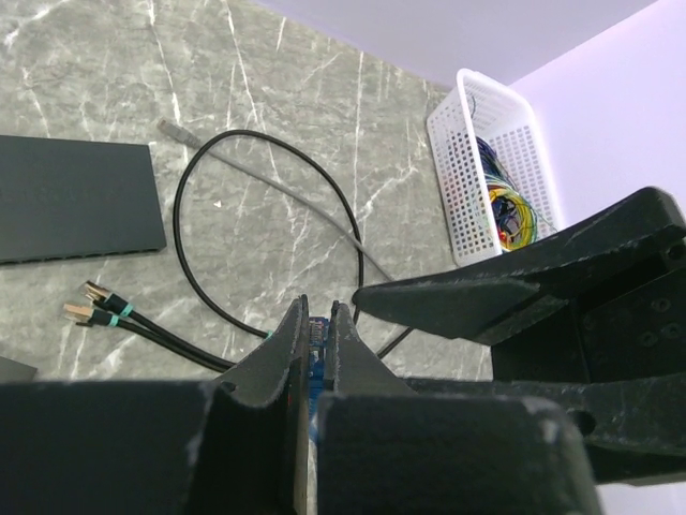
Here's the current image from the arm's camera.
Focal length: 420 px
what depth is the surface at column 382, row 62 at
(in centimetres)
Close to 71.2 centimetres.
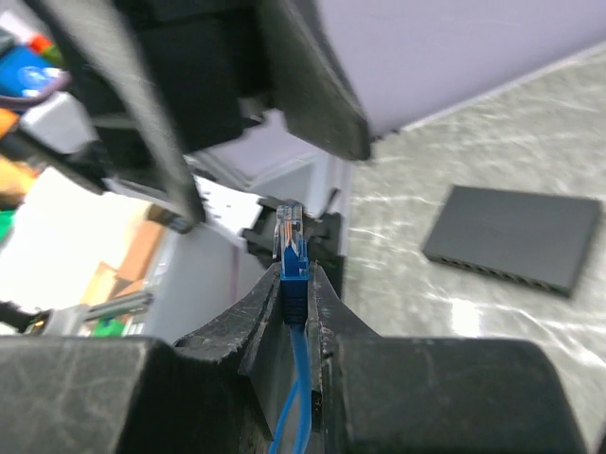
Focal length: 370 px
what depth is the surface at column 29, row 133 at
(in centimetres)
Close to 40.1 centimetres.
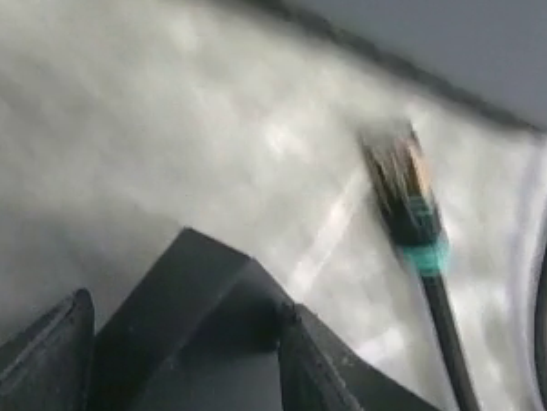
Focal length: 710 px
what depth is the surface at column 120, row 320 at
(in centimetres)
Close to 15.0 centimetres.
